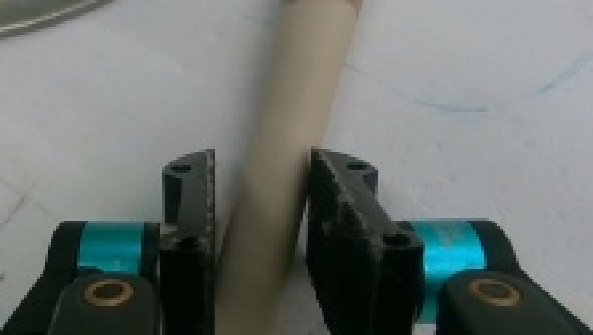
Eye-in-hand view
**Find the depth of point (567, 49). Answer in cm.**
13.2 centimetres

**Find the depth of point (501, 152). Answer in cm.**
12.3 centimetres

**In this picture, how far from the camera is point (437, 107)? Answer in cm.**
12.4 centimetres

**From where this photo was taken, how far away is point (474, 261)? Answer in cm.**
7.8 centimetres

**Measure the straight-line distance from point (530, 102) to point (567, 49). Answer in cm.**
1.6 centimetres

